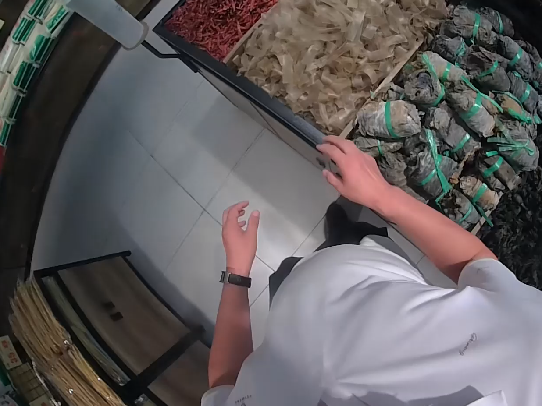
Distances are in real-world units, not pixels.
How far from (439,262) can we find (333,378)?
0.959 feet

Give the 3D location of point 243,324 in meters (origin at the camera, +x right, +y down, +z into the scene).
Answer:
(-0.059, 0.234, 0.483)

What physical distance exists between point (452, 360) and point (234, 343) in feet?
1.290

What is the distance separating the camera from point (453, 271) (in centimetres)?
38.8

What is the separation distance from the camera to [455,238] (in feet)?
1.143

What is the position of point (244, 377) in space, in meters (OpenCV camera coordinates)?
(-0.041, 0.211, 0.278)

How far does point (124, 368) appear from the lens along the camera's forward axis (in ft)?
3.389

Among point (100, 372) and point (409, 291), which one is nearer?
point (409, 291)

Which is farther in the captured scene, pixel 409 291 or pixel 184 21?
pixel 184 21

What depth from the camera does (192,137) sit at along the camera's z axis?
1748mm

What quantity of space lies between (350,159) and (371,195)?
0.075m

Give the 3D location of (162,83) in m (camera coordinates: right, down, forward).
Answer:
(-0.792, -0.819, 1.652)

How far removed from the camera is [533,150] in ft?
1.171

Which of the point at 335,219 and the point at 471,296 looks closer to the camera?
the point at 471,296

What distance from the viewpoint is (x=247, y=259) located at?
51.5 cm

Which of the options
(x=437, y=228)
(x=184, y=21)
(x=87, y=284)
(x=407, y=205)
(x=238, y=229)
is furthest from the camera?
(x=87, y=284)

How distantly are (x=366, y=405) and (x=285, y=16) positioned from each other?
0.737m

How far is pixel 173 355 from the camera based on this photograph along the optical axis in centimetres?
134.6

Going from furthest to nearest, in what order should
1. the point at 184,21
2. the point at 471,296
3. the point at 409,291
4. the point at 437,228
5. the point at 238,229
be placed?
the point at 184,21 > the point at 238,229 > the point at 437,228 > the point at 409,291 > the point at 471,296

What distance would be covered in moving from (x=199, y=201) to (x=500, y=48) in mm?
1713

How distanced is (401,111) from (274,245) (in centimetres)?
116.3

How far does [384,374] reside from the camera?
0.571 feet

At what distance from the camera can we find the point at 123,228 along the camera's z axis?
187.7 centimetres
